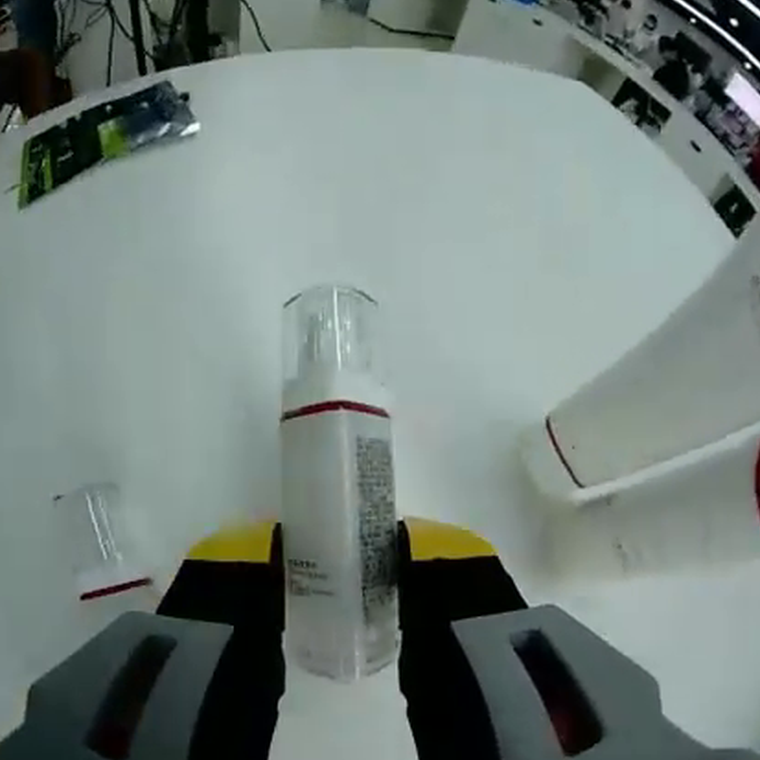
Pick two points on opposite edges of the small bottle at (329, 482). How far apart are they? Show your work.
True size: about 3.1 cm
Edges: (283, 484), (393, 481)
Size in the image = sqrt((393 - 283)^2 + (484 - 481)^2) = 110 px
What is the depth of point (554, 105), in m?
0.458
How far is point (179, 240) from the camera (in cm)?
21.2
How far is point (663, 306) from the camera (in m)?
0.275
